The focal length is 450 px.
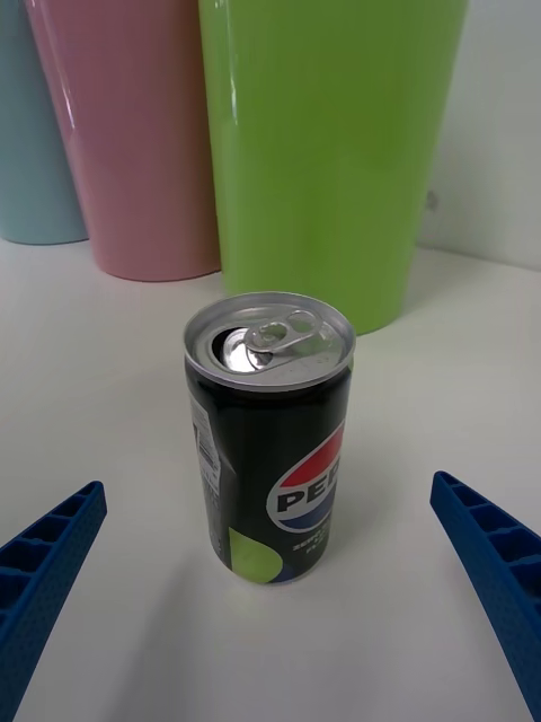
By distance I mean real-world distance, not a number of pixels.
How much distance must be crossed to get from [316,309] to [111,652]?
0.463ft

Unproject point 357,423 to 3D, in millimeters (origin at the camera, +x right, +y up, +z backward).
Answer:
(52, -33, -251)

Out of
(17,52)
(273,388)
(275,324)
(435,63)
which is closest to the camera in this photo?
(273,388)

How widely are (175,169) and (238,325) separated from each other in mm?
252

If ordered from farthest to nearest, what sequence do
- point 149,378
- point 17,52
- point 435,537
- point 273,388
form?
point 17,52
point 149,378
point 435,537
point 273,388

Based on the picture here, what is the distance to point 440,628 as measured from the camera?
0.162m

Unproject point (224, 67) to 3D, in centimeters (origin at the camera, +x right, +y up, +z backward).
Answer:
(-2.3, 16.7, -24.6)

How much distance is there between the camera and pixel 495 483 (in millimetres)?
215

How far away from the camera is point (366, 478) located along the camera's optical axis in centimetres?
21.9

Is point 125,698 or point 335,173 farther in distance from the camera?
point 335,173

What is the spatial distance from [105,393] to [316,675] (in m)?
0.192

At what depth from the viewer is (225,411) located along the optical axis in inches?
4.86

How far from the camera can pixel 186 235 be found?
37.7 centimetres

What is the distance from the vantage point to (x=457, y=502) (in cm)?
12.3

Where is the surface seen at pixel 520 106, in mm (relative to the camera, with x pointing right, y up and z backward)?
(203, 206, -349)

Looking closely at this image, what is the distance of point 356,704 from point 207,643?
5.4cm

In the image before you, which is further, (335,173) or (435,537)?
(335,173)

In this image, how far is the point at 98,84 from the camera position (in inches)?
12.07

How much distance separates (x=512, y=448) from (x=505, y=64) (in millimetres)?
303

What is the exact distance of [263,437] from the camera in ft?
0.408

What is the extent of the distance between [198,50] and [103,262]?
192 millimetres

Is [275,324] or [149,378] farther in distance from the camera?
[149,378]

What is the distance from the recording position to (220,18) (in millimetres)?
233
